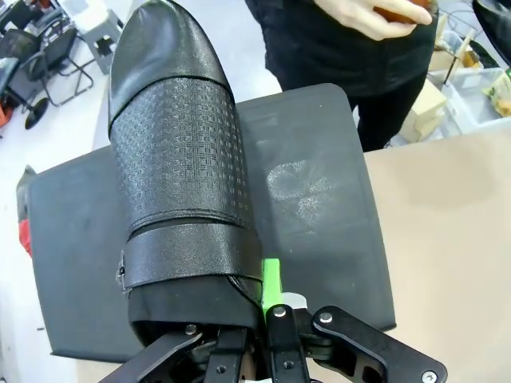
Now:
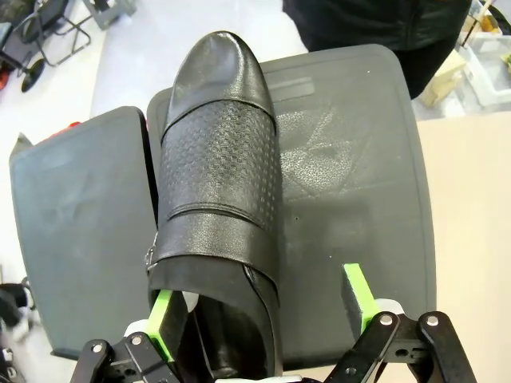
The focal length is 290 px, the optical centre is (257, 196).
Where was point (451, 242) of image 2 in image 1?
[412, 250]
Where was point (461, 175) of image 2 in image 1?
[419, 191]
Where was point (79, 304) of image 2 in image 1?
[82, 302]
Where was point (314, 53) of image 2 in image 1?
[282, 93]
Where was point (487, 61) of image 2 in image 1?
[470, 96]
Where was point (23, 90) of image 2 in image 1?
[27, 127]
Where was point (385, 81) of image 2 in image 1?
[335, 112]
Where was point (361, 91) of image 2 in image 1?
[315, 121]
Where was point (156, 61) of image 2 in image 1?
hidden
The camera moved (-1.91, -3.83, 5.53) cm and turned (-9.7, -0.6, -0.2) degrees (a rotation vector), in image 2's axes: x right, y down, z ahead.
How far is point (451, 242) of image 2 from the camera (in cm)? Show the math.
Same point in image 1: (412, 250)
Lens distortion: too large to triangulate
Estimated depth ≈ 26.6 cm
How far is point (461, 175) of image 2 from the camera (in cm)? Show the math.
Same point in image 1: (419, 191)
Lens distortion: too large to triangulate
Estimated depth ≈ 27.6 cm
